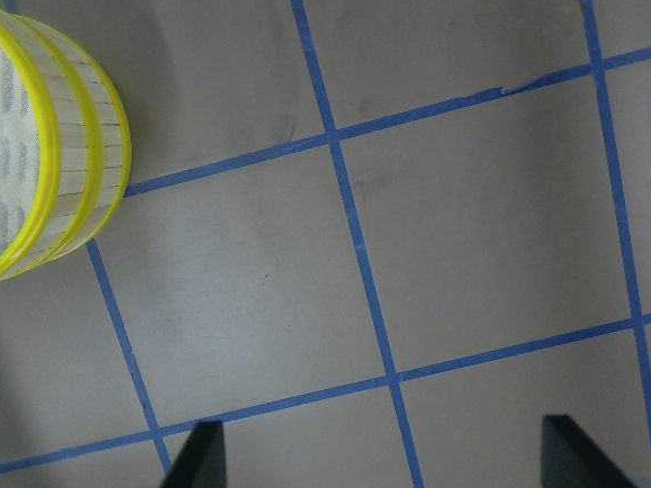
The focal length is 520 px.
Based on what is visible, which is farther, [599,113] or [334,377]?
[334,377]

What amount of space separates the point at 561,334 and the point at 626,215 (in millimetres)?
126

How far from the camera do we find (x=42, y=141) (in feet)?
1.141

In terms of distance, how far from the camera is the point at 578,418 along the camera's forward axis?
51.0 centimetres

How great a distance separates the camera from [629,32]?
1.418 feet

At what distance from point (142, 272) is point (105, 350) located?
90mm

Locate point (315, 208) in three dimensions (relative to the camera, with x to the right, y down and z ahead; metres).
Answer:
(-0.009, -0.033, 0.480)

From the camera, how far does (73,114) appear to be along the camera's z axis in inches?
14.86

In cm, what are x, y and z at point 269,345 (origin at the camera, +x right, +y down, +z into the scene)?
(-5.5, 9.9, 51.1)

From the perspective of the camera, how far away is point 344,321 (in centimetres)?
50.1

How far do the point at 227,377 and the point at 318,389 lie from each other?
9.1cm

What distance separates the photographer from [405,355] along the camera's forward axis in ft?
1.658

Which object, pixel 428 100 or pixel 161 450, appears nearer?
pixel 428 100

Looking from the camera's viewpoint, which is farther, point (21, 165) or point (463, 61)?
point (463, 61)

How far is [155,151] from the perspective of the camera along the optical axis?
0.477 metres

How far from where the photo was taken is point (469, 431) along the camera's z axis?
1.701ft

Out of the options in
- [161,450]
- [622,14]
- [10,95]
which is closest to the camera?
[10,95]

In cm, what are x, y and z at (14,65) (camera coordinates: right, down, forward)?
(-20.3, -11.6, 34.1)

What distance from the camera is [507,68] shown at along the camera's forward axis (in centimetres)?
44.4

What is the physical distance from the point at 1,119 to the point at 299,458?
15.87 inches

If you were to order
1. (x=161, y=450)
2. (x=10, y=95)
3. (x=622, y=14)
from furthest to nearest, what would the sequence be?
(x=161, y=450)
(x=622, y=14)
(x=10, y=95)

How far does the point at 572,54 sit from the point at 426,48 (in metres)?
0.127

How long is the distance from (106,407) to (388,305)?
0.995 feet
